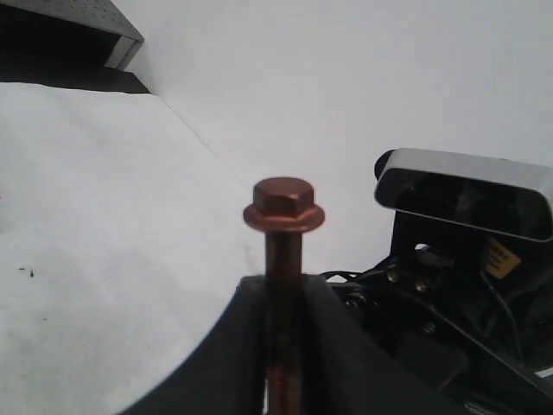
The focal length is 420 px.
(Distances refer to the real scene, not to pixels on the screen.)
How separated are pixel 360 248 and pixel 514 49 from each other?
38.5cm

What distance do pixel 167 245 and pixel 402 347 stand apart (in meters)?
0.433

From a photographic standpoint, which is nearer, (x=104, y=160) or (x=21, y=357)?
(x=21, y=357)

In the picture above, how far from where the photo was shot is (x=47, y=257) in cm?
42.1

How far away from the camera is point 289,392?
107 mm

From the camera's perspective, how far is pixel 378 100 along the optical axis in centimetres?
68.8

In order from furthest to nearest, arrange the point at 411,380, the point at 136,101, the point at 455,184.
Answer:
the point at 136,101, the point at 455,184, the point at 411,380

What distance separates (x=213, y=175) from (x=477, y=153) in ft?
1.475

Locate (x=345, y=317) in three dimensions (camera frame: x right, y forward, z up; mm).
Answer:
(16, 92, -27)

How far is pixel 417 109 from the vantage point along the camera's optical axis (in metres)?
0.669

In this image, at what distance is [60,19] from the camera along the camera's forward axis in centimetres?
66.6

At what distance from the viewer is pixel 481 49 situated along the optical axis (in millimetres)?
618

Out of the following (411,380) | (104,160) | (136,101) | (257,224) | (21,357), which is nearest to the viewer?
(411,380)

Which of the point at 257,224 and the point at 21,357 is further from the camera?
the point at 21,357

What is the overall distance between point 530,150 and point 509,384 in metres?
0.565

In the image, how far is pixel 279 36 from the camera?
0.725 m

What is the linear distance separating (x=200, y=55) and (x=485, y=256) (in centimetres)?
69.6

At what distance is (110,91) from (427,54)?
528 millimetres

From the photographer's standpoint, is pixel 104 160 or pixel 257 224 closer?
pixel 257 224

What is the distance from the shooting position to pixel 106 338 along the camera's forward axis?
0.404 m

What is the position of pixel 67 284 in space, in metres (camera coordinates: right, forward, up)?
(-0.197, 0.415, -0.090)

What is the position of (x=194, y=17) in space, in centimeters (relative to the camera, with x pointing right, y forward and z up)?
(-13.7, 77.6, 31.8)

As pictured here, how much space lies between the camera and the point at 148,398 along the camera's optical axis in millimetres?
65
